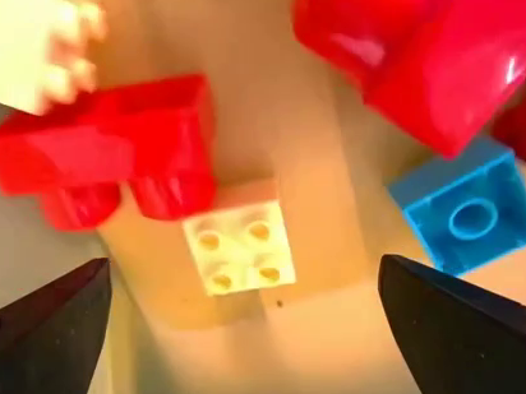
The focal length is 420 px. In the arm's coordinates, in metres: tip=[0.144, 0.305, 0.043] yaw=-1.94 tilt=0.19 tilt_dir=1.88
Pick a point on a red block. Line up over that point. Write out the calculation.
Red block: pixel (106, 148)
Spot straight below the gripper: (262, 226)
Offset right in the picture ≈ -0.043 m
Offset up in the picture ≈ 0.028 m
Picture right, in the arm's axes = (cos(yaw), sin(yaw)) = (cos(-1.94), sin(-1.94)) = (-0.361, -0.933)
Picture up, in the arm's axes = (-sin(yaw), cos(yaw)) = (0.933, -0.361)
Move = offset right · picture right + offset up · picture up = -0.043 · (-0.361, -0.933) + 0.028 · (0.933, -0.361) = (0.042, 0.030) m
Goal = tip + move = (0.144, 0.305) + (0.042, 0.030) = (0.186, 0.335) m
Distance to move = √(0.042² + 0.030²) = 0.052 m
Lined up before moving (within 0.02 m)? 0.052 ≥ 0.02, so no
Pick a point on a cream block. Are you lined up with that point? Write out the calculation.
Cream block: pixel (239, 248)
Spot straight below the gripper: (262, 226)
Offset right in the picture ≈ -0.007 m
Offset up in the picture ≈ -0.009 m
Picture right, in the arm's axes = (cos(yaw), sin(yaw)) = (cos(-1.94), sin(-1.94)) = (-0.361, -0.933)
Picture up, in the arm's axes = (-sin(yaw), cos(yaw)) = (0.933, -0.361)
Move = offset right · picture right + offset up · picture up = -0.007 · (-0.361, -0.933) + (-0.009) · (0.933, -0.361) = (-0.006, 0.010) m
Goal = tip + move = (0.144, 0.305) + (-0.006, 0.010) = (0.138, 0.315) m
Distance to move = √((-0.006)² + 0.010²) = 0.012 m
Lined up (within 0.02 m)? 0.012 < 0.02, so yes
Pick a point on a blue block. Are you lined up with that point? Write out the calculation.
Blue block: pixel (469, 212)
Spot straight below the gripper: (262, 226)
Offset right in the picture ≈ 0.062 m
Offset up in the picture ≈ 0.009 m
Picture right, in the arm's axes = (cos(yaw), sin(yaw)) = (cos(-1.94), sin(-1.94)) = (-0.361, -0.933)
Picture up, in the arm's axes = (-sin(yaw), cos(yaw)) = (0.933, -0.361)
Move = offset right · picture right + offset up · picture up = 0.062 · (-0.361, -0.933) + 0.009 · (0.933, -0.361) = (-0.014, -0.061) m
Goal = tip + move = (0.144, 0.305) + (-0.014, -0.061) = (0.130, 0.244) m
Distance to move = √((-0.014)² + (-0.061)²) = 0.063 m
Lined up (within 0.02 m)? 0.063 ≥ 0.02, so no
